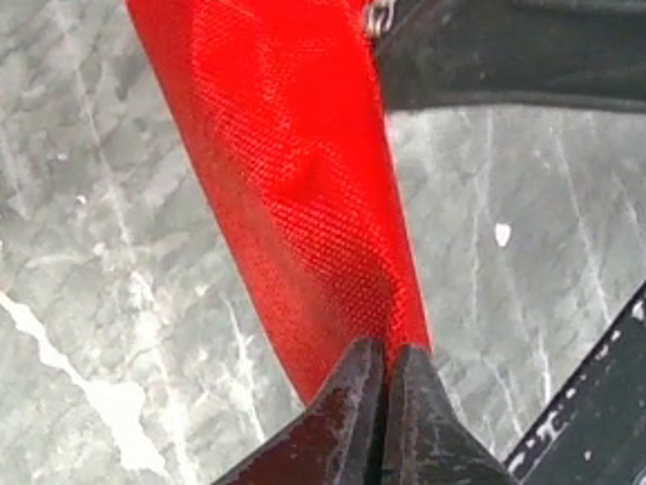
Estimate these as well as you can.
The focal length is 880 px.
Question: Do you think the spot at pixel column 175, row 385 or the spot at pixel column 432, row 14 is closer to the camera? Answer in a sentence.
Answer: The spot at pixel column 432, row 14 is nearer the lens.

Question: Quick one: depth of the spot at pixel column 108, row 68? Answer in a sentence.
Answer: The spot at pixel column 108, row 68 sits about 311 mm away.

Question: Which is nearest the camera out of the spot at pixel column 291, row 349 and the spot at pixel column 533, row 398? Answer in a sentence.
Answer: The spot at pixel column 291, row 349 is in front.

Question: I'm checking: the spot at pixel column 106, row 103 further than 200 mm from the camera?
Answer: Yes.

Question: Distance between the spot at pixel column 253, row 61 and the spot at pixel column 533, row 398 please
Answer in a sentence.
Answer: That's roughly 259 mm.

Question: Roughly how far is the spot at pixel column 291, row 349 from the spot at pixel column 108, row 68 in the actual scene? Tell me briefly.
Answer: Roughly 177 mm.

